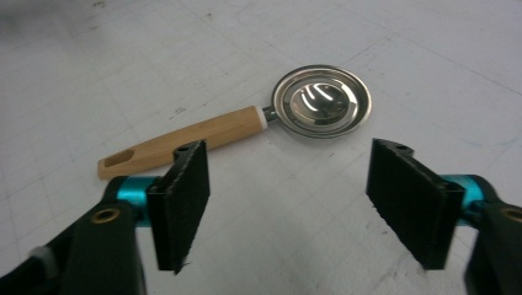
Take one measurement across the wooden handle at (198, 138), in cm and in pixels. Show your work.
Real size ≈ 12.2 cm
Edges: (97, 172), (264, 116)
Size in pixels = √((264 − 97)² + (172 − 116)²) = 176 px
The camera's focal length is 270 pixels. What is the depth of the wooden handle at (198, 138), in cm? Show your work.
Distance from the camera = focal length × real size ÷ size in pixels = 270 × 12.2 ÷ 176 = 18.7 cm
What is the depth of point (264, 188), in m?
0.174
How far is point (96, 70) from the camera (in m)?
0.264
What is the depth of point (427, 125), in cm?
19.1
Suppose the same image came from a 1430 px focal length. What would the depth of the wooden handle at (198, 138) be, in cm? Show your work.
Distance from the camera = focal length × real size ÷ size in pixels = 1430 × 12.2 ÷ 176 = 99.1 cm
